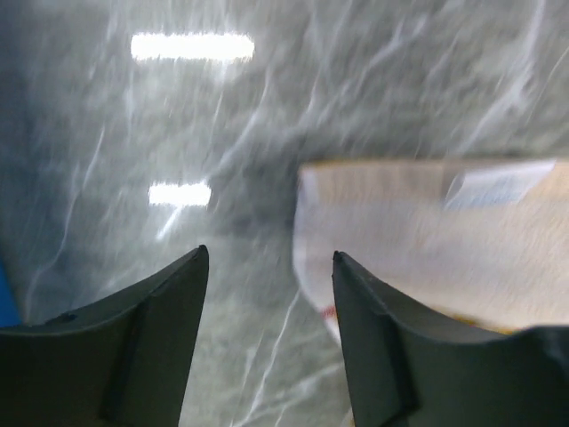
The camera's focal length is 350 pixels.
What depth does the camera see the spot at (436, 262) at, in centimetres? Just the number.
17.5
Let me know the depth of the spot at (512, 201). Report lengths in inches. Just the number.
6.3
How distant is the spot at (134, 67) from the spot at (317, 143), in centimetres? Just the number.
8.3
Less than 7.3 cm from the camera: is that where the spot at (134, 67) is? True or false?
False
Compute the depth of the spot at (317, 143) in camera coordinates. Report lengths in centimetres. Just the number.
15.5
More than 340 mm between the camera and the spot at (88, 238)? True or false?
False
